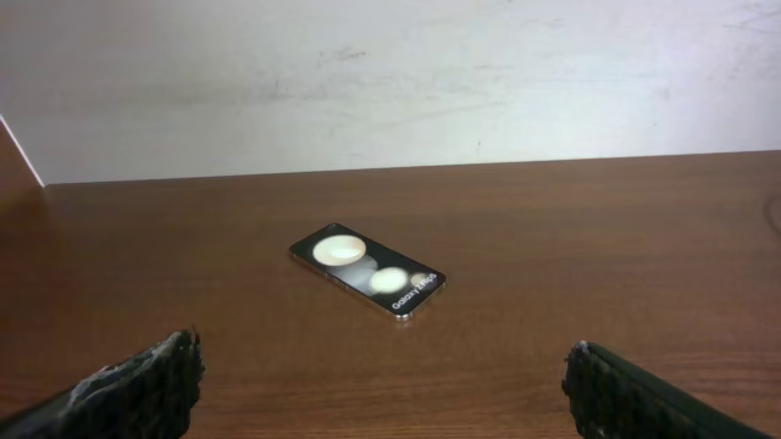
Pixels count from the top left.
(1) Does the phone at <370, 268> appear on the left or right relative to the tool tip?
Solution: Left
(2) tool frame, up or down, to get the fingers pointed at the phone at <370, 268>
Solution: Down
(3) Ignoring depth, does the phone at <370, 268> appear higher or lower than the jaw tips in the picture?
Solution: Higher
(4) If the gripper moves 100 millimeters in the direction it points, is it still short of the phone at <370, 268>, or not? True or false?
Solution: True
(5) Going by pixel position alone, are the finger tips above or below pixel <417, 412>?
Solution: Above
